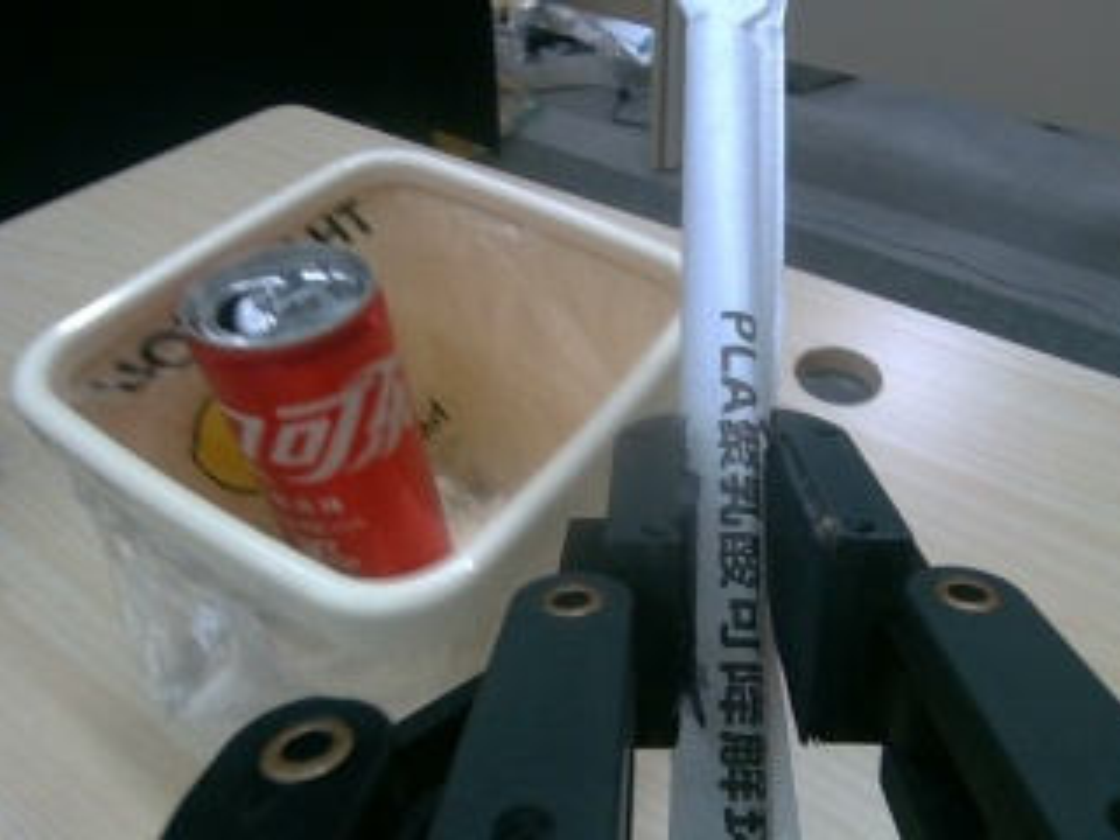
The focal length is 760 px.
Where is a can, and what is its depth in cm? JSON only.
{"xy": [323, 428], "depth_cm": 22.6}
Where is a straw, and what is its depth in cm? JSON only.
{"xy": [729, 351], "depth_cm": 10.0}
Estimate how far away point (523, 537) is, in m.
0.177
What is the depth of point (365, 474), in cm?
24.3
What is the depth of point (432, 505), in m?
0.286
